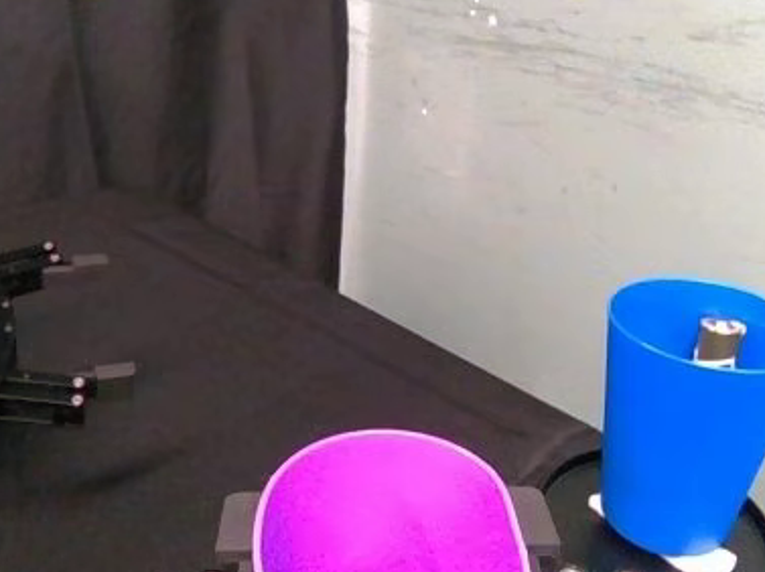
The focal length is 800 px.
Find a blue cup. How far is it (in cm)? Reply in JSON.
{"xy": [692, 429], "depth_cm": 24.3}
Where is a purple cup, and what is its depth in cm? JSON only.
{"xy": [390, 554], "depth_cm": 16.8}
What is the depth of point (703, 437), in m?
0.243
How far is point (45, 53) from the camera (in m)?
0.794
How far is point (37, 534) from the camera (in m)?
0.414
